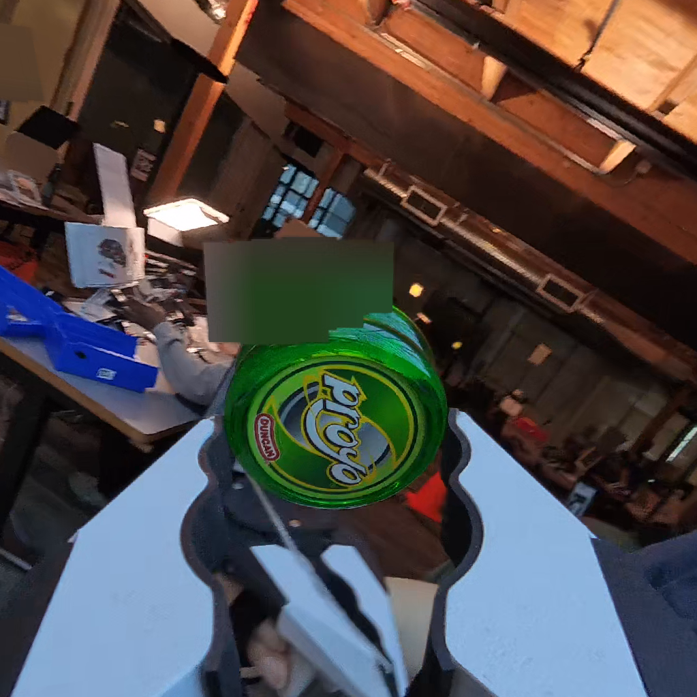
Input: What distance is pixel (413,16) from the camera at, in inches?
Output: Roughly 228.0 in
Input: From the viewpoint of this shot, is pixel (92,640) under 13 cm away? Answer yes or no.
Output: Yes
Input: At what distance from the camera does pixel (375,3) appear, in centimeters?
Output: Roughly 553.7 cm
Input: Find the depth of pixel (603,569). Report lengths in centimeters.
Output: Roughly 8.0 cm
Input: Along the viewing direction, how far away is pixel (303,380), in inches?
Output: Roughly 5.1 in
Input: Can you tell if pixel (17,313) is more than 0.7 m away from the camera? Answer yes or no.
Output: Yes
